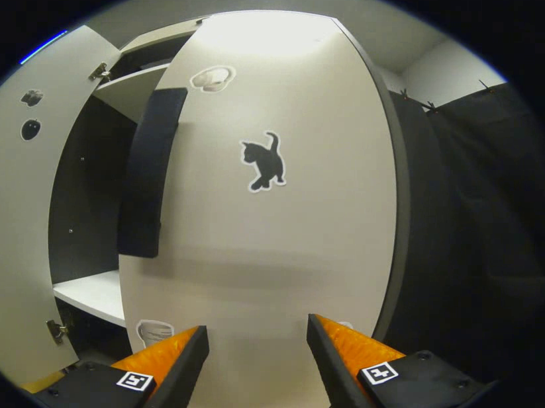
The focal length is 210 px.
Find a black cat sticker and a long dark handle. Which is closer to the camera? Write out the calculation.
Black cat sticker: at (262, 161), depth ~ 15.5 cm
Long dark handle: at (148, 172), depth ~ 12.4 cm
Compare the depths: 12.4 < 15.5
Closer: long dark handle
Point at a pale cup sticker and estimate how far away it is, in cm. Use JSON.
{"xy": [154, 332], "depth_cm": 15.9}
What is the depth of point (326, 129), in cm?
15.5
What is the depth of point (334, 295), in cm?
16.1
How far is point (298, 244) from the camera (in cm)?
15.8
